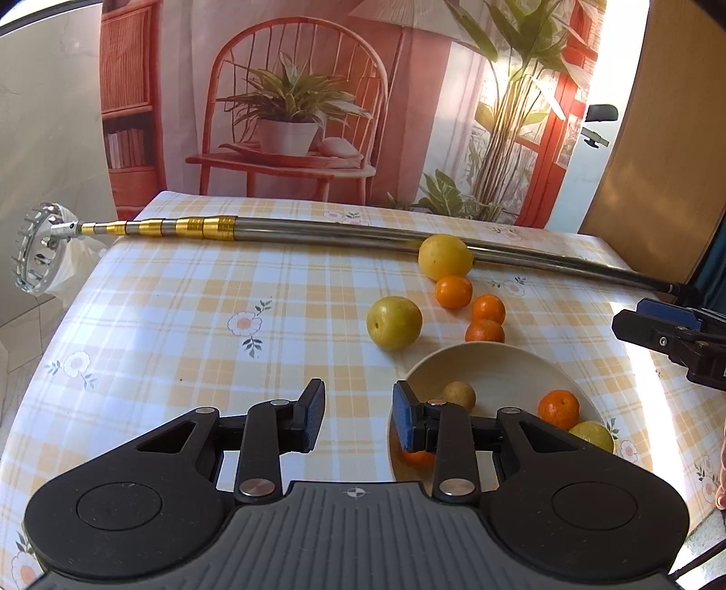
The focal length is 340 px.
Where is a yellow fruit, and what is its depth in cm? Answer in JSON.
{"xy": [442, 254], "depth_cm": 35.1}
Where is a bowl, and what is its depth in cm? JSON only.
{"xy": [505, 376], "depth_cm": 27.5}
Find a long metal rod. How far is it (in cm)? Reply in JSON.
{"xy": [228, 228], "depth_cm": 37.1}
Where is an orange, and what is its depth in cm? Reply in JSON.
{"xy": [558, 408], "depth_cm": 22.6}
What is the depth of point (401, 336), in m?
0.272
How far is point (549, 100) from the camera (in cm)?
60.3
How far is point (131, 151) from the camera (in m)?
0.668
